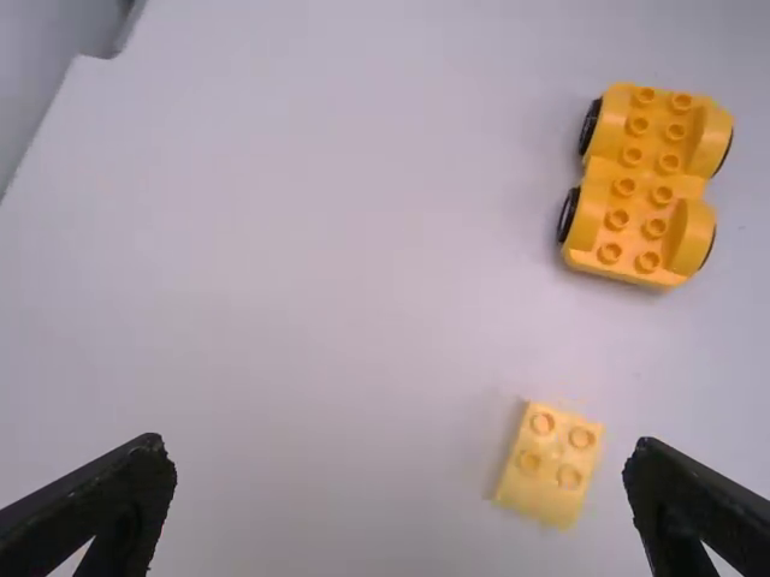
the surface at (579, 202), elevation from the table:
3 centimetres.
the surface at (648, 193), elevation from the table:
2 centimetres.
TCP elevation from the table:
13 centimetres.
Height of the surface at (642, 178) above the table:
2 centimetres.
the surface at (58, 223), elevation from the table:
0 centimetres.
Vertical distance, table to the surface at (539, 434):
2 centimetres.
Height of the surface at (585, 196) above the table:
3 centimetres.
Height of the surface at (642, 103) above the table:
2 centimetres.
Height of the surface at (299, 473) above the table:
0 centimetres.
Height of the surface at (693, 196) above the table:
2 centimetres.
